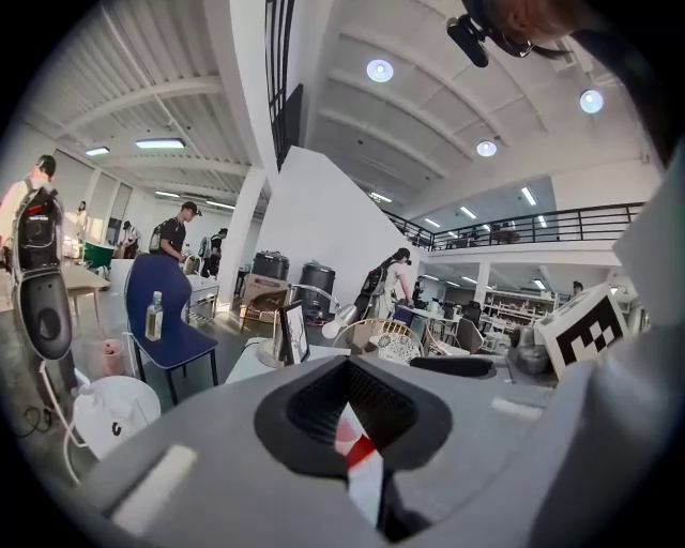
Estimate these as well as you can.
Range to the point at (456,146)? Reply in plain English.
It's about 3.47m away.
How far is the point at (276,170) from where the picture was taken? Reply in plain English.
The depth is 2.68m.
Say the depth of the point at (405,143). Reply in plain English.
3.98m from the camera.
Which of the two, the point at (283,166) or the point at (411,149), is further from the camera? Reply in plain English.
The point at (411,149) is further.
